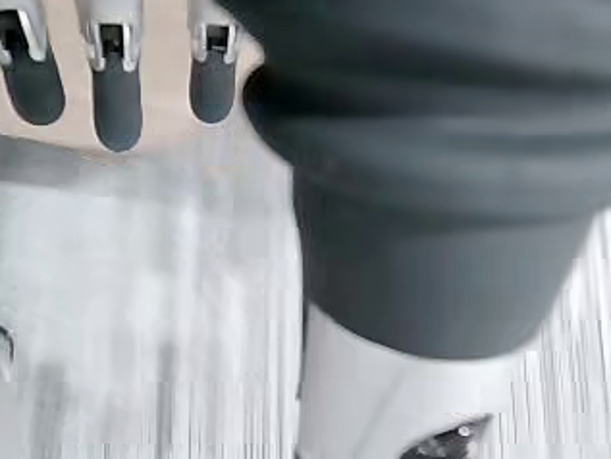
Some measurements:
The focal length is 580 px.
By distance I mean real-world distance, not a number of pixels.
- the spot at pixel (58, 394) → the spot at pixel (322, 276) length: 56.3 cm
- depth separation the spot at pixel (322, 276) to the spot at pixel (58, 394): 47.9 cm
- the spot at pixel (311, 174) depth value: 5.6 cm
